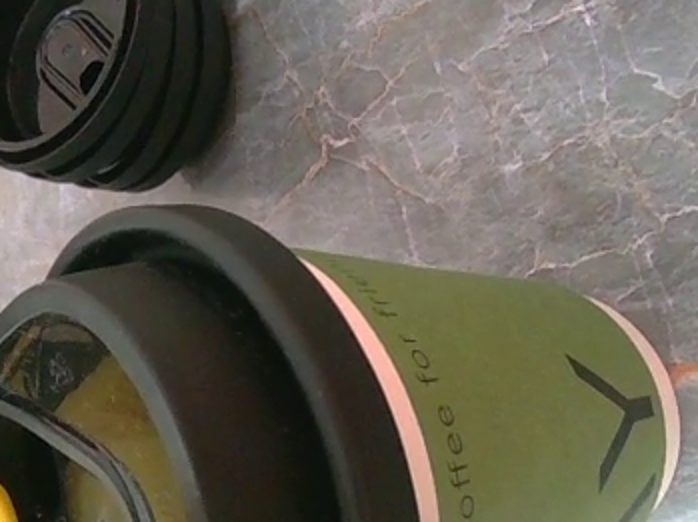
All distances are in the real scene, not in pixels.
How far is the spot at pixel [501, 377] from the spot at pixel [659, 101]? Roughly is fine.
0.08m
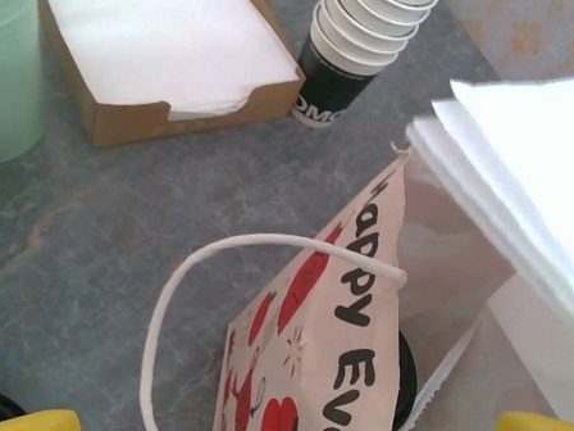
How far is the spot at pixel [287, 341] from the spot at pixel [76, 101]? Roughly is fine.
0.34m
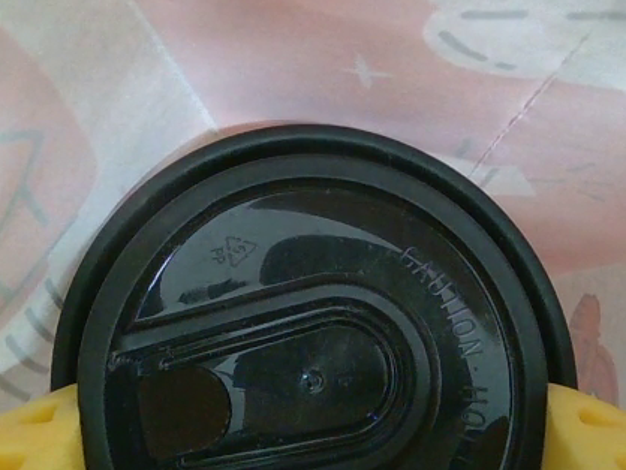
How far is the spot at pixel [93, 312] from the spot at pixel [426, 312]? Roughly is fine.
0.05m
